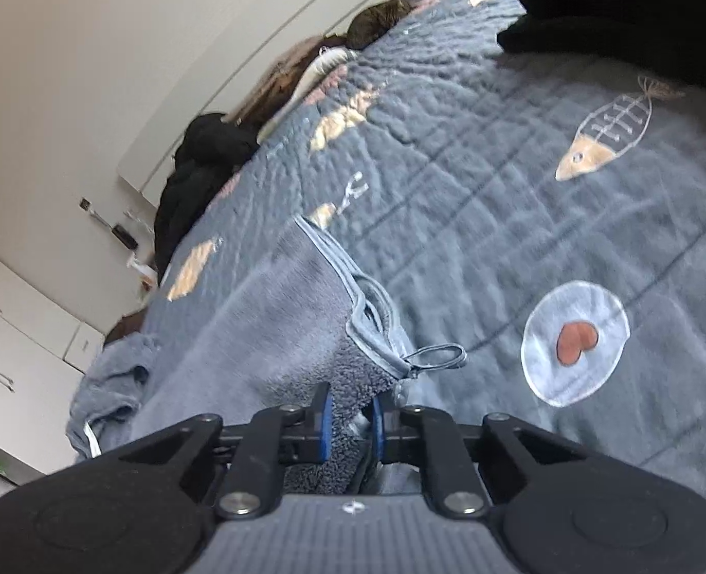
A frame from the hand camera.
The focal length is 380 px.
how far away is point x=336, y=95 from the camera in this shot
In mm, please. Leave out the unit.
1007
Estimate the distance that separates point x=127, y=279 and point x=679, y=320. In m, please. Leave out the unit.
2.452
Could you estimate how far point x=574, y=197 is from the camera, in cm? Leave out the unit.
21.9
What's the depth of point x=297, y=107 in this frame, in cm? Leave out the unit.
126.9
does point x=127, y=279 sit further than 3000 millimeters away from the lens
No
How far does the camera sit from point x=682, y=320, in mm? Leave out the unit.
129
